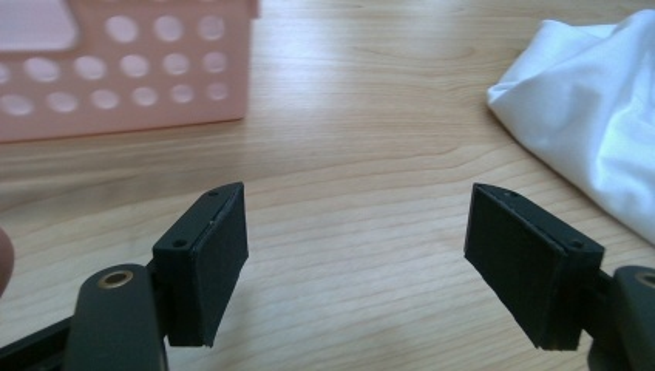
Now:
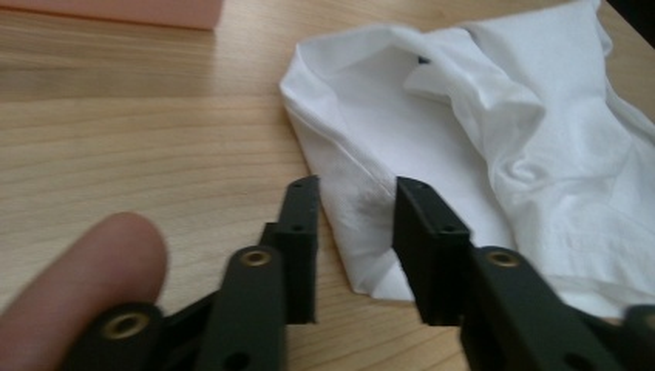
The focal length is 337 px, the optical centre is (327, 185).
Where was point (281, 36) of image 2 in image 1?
[305, 110]
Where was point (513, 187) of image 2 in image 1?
hidden
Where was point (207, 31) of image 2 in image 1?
[239, 120]
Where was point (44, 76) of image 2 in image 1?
[109, 188]
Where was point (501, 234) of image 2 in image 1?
hidden
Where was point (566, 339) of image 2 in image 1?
on the gripper
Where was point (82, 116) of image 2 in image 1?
[137, 219]
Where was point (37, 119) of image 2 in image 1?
[104, 227]
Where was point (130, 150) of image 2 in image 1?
hidden
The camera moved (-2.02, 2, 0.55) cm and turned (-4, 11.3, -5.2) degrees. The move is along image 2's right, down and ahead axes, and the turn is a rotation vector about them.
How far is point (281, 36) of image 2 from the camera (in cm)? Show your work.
Same point in image 1: (305, 110)
Lens distortion: small
Corrected for the turn = (305, 110) rotated by (4, -11.3, 5.2) degrees = (244, 77)
Shift in y = 77 - 36 = 41 px
Pixels from centre = 77 - 185 = -108 px
Depth = (focal length · move down - pixels from centre · move ahead) / shift = (337 · 2 - (-108) · 0.55) / 41 = (674 - (-59.4)) / 41 = 733.4 / 41 = 17.9 cm
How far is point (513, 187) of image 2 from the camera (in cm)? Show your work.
Same point in image 1: hidden, so can't triangulate
Depth ≈ 14.6 cm
